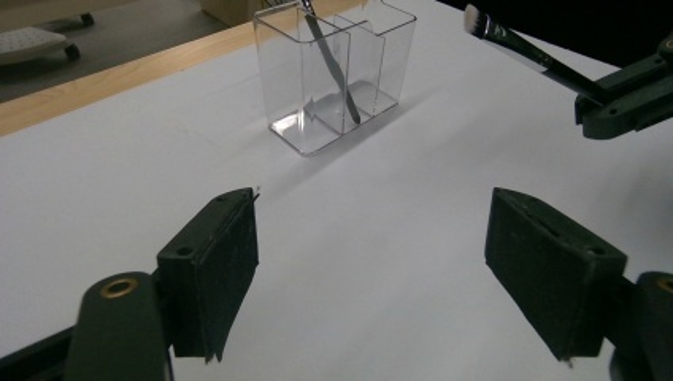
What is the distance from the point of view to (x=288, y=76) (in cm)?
25.0

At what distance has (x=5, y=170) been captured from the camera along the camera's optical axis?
27.2 centimetres

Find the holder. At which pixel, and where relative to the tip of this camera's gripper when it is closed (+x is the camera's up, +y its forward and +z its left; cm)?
(337, 72), offset (9.5, 14.3, 1.0)

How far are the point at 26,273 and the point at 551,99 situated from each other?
47.9 cm

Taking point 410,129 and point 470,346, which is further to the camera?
point 410,129

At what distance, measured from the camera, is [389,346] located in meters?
0.196

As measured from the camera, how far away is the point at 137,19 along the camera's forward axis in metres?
1.762

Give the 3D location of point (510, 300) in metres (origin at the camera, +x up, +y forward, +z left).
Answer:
(-0.070, 0.216, -0.109)

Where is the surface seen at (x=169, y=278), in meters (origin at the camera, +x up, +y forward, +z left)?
(-0.017, 0.067, 0.033)

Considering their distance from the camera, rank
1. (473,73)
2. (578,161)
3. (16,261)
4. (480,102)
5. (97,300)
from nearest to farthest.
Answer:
(97,300) → (16,261) → (578,161) → (480,102) → (473,73)

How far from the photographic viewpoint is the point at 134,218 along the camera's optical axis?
247mm

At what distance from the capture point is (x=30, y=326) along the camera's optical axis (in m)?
0.195

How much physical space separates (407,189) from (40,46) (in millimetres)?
1754

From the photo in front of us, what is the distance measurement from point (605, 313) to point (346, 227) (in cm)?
18.7

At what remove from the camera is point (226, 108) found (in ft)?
1.101

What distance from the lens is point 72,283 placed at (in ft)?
0.699

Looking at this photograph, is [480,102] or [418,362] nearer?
[418,362]

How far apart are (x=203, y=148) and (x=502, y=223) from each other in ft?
0.868
